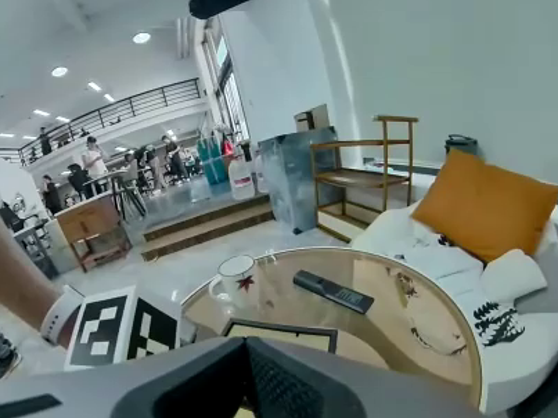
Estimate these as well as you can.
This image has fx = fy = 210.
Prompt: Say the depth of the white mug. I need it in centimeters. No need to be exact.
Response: Looks like 40 cm.

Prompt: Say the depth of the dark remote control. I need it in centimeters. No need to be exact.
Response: Looks like 45 cm.

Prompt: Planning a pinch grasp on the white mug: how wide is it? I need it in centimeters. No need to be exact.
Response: It measures about 9 cm.

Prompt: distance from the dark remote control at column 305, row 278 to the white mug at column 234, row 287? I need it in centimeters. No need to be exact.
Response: About 16 cm, straight-line.

